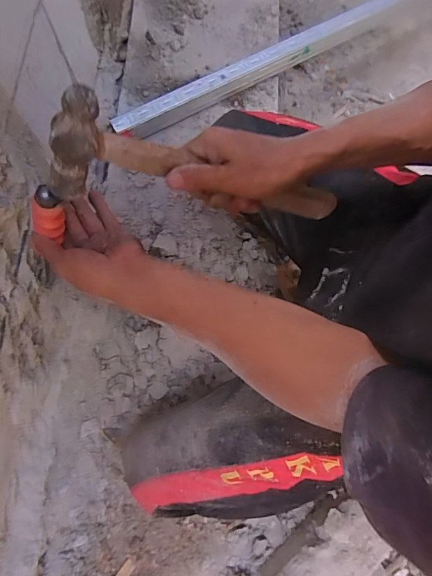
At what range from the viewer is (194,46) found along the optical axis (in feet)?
2.399

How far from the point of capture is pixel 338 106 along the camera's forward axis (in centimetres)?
86.8

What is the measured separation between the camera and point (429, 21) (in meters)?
0.938

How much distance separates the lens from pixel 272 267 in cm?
61.7

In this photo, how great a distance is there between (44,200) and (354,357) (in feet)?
1.045

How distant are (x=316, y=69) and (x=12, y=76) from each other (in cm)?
72.0

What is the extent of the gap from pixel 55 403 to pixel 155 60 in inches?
24.69

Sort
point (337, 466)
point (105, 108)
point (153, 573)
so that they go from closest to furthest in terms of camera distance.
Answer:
point (337, 466)
point (153, 573)
point (105, 108)

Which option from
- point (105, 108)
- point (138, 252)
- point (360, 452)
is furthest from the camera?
point (105, 108)

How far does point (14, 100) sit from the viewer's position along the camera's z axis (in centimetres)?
42.9

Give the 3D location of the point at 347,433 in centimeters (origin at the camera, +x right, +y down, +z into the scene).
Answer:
(9.8, 10.8, 28.4)

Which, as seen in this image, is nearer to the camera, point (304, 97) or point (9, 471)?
point (9, 471)

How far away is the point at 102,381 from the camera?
59.8cm

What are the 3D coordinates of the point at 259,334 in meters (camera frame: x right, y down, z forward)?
(0.037, 0.040, 0.330)

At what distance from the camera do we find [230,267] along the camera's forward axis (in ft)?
2.036

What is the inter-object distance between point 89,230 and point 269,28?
0.602 m

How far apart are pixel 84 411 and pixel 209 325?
13.47 inches

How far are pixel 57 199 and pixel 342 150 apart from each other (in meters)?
0.274

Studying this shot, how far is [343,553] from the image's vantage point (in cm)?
56.4

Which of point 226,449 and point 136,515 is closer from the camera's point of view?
point 226,449

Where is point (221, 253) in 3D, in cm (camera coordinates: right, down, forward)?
(0.9, -5.7, 63.0)

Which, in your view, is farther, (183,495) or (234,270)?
(234,270)

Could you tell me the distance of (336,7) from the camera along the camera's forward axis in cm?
97.3
